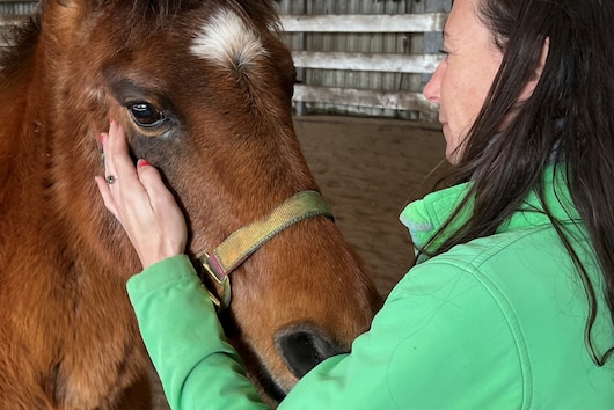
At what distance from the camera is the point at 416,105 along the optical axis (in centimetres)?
907

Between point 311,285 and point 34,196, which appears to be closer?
point 311,285

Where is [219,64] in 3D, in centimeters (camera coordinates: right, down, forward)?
(-18, -28, 120)

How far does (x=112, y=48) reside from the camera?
1286mm

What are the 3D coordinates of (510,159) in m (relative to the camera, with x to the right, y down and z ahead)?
(0.31, -0.07, 0.95)

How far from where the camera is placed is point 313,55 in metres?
9.86

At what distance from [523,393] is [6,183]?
1.25 metres

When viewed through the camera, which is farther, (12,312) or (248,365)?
(12,312)

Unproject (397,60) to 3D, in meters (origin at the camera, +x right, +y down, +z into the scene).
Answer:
(1.34, -2.15, 9.16)

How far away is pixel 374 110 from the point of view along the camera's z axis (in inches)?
387

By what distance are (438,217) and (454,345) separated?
1.18ft

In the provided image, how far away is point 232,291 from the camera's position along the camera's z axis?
1.19m

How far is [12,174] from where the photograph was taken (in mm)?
1478

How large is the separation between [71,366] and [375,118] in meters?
8.50

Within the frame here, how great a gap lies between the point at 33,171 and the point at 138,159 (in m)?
0.37

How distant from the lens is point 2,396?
1.40 m

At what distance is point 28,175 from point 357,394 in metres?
1.04

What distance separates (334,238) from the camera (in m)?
1.21

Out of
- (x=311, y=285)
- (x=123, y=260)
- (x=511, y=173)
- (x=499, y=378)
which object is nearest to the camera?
(x=499, y=378)

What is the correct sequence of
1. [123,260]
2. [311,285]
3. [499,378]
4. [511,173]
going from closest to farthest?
[499,378]
[511,173]
[311,285]
[123,260]

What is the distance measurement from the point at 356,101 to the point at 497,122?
8770 mm

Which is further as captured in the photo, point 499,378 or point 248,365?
point 248,365

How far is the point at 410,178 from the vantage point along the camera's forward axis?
630 cm
